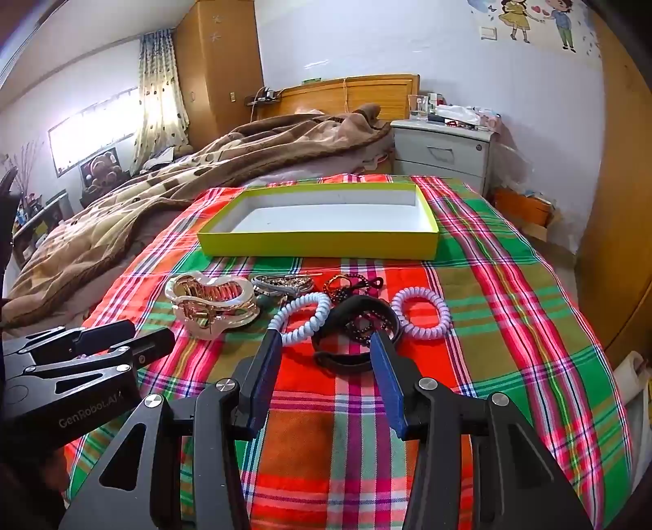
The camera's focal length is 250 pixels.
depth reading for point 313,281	23 centimetres.
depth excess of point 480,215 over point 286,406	17 centimetres.
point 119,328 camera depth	15 centimetres.
